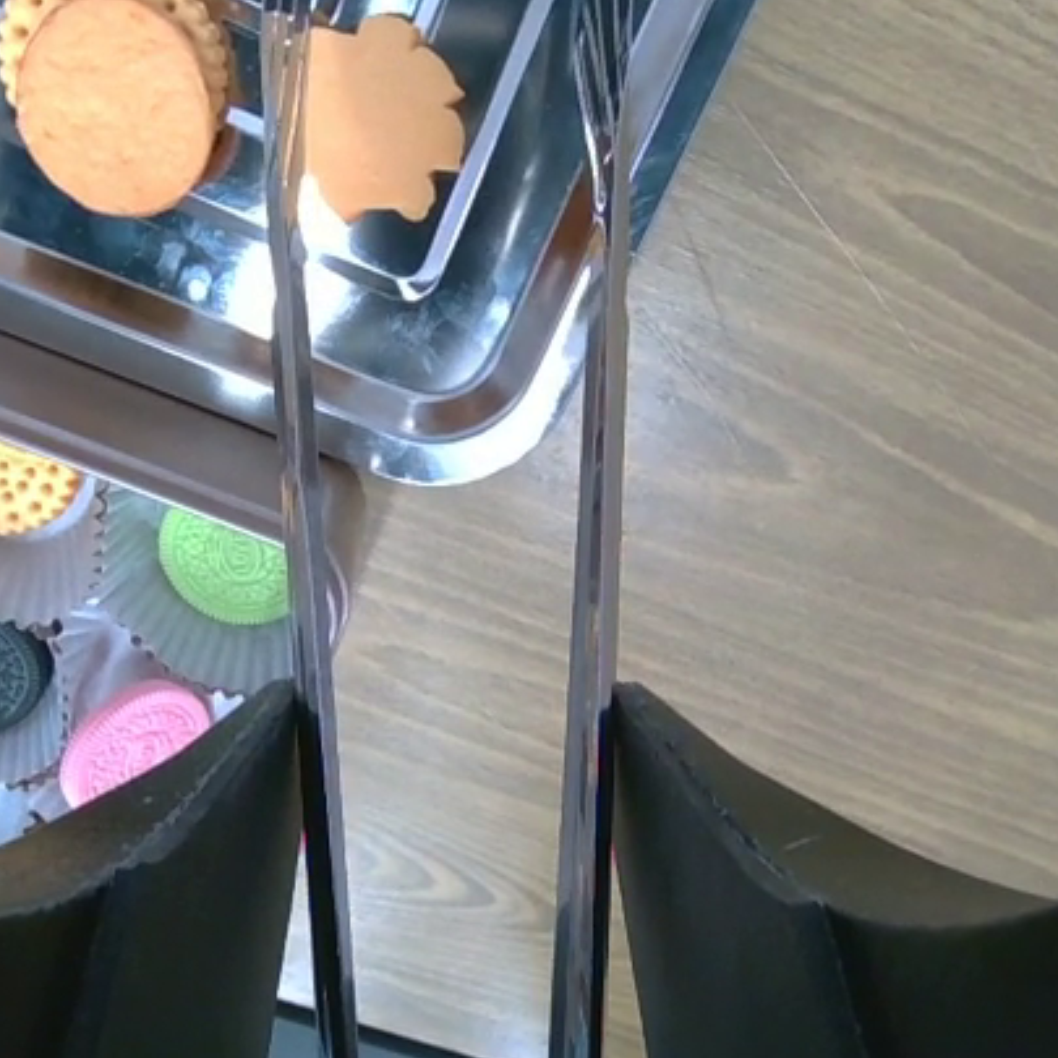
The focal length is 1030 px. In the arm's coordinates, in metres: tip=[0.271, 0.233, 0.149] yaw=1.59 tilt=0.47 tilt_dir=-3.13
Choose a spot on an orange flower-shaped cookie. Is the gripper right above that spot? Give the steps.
Orange flower-shaped cookie: at (385, 118)
Spot straight below the gripper: (453, 433)
Offset right in the image ~ -0.015 m
Offset up in the image ~ 0.076 m
Image right, in the arm's axes = (cos(yaw), sin(yaw)) = (cos(1.59), sin(1.59)) = (-0.019, 1.000)
Image up, in the arm's axes = (-sin(yaw), cos(yaw)) = (-1.000, -0.019)
Move = offset right * image right + offset up * image up = -0.015 * (-0.019, 1.000) + 0.076 * (-1.000, -0.019) = (-0.076, -0.016) m
New position = tip + move = (0.271, 0.233) + (-0.076, -0.016) = (0.195, 0.217) m
Length of the move = sqrt((-0.076)**2 + (-0.016)**2) = 0.078 m
Lined up (within 0.02 m)? 0.078 >= 0.02, so no
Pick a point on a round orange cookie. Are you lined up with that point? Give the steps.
Round orange cookie: at (118, 92)
Spot straight below the gripper: (453, 433)
Offset right in the image ~ -0.070 m
Offset up in the image ~ 0.082 m
Image right, in the arm's axes = (cos(yaw), sin(yaw)) = (cos(1.59), sin(1.59)) = (-0.019, 1.000)
Image up, in the arm's axes = (-sin(yaw), cos(yaw)) = (-1.000, -0.019)
Move = offset right * image right + offset up * image up = -0.070 * (-0.019, 1.000) + 0.082 * (-1.000, -0.019) = (-0.081, -0.072) m
New position = tip + move = (0.271, 0.233) + (-0.081, -0.072) = (0.190, 0.161) m
Length of the move = sqrt((-0.081)**2 + (-0.072)**2) = 0.108 m
Lined up (within 0.02 m)? 0.108 >= 0.02, so no
